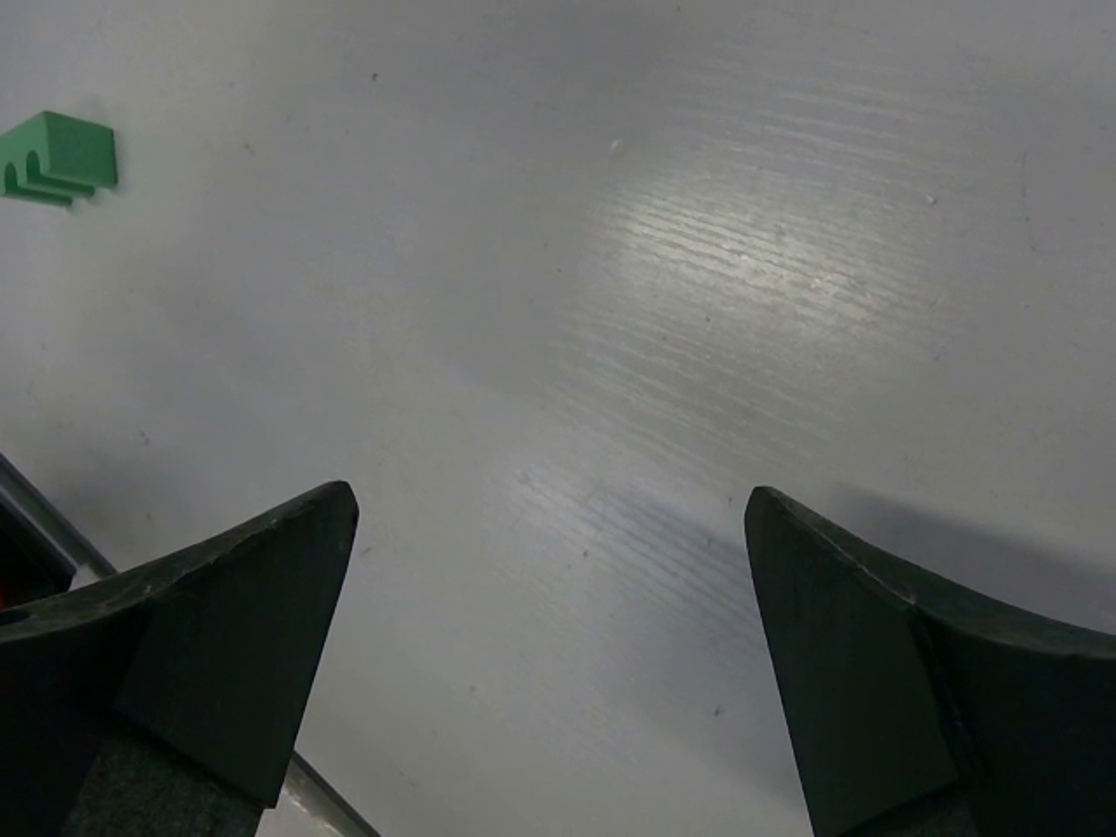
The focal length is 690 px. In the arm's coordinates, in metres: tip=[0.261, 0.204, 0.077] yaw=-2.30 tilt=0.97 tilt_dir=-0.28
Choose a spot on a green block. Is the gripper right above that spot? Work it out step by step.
Green block: pixel (56, 157)
Spot straight below the gripper: (666, 472)
Offset right in the picture ≈ -0.302 m
Offset up in the picture ≈ 0.134 m
Picture right, in the arm's axes = (cos(yaw), sin(yaw)) = (cos(-2.30), sin(-2.30)) = (-0.666, -0.746)
Picture up, in the arm's axes = (-sin(yaw), cos(yaw)) = (0.746, -0.666)
Move = offset right · picture right + offset up · picture up = -0.302 · (-0.666, -0.746) + 0.134 · (0.746, -0.666) = (0.301, 0.136) m
Target = tip + move = (0.261, 0.204) + (0.301, 0.136) = (0.562, 0.340) m
Length of the move = √(0.301² + 0.136²) = 0.330 m
Lined up (within 0.02 m)? 0.330 ≥ 0.02, so no
